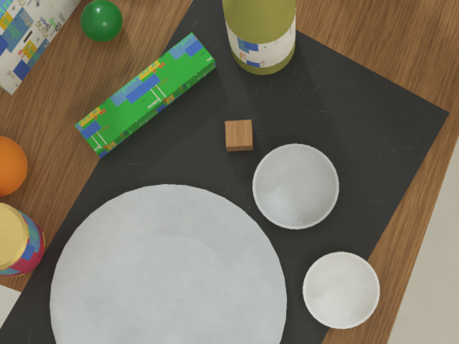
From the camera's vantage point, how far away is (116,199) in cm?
149.8

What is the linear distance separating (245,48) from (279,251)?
243 mm

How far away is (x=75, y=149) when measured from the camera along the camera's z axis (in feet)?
5.018

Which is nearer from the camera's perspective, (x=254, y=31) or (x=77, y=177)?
(x=254, y=31)

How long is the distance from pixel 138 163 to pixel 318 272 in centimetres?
24.4

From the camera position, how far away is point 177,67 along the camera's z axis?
149.8cm

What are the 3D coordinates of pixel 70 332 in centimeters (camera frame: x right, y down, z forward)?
(-18.0, 18.2, 148.2)

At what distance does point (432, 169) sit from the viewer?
4.943ft

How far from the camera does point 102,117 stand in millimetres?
1494

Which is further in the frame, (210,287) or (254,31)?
(210,287)

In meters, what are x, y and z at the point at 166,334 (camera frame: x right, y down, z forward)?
(-0.071, 0.185, 1.488)

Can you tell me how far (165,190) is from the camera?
149.8cm

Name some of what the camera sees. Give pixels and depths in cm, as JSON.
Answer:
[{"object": "block", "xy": [239, 135], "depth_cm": 149.1}, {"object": "bowl", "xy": [295, 186], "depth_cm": 150.6}]

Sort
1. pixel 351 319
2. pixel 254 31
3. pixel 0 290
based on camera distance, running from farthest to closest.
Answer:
pixel 0 290
pixel 351 319
pixel 254 31

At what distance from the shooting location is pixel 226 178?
1.515 meters

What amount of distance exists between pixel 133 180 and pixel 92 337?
0.614ft

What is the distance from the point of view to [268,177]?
1.503 meters

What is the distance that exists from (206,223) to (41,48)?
0.929 ft
